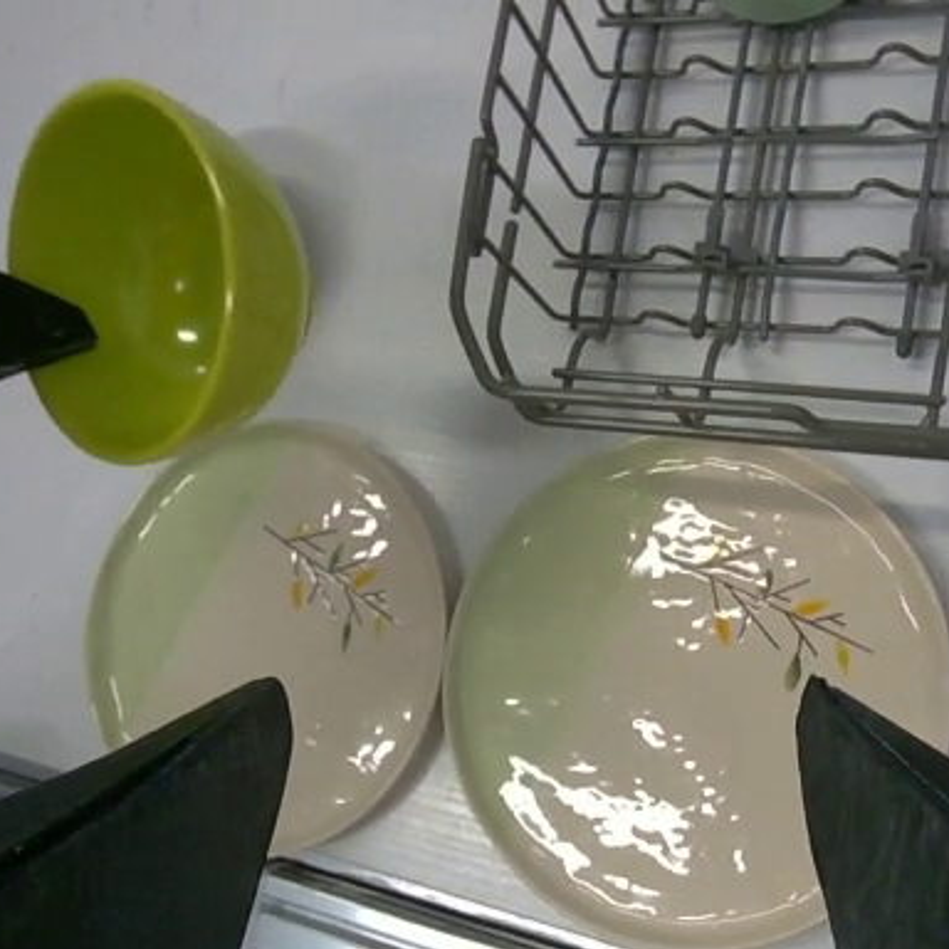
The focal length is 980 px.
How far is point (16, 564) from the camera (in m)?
0.549
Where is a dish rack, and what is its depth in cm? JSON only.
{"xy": [814, 236], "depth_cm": 40.6}
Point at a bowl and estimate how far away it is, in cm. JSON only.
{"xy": [144, 221], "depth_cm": 32.7}
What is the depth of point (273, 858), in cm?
46.8
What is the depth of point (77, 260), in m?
0.327
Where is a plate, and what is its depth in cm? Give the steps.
Position in the image: (648, 611)
Endpoints: (542, 892), (842, 474)
Size in the image = √((842 − 542)² + (892 − 474)²) = 515 px
Actual size ≈ 21.2 cm
Depth = focal length × actual size ÷ size in the image = 980 × 21.2 ÷ 515 = 40.3 cm
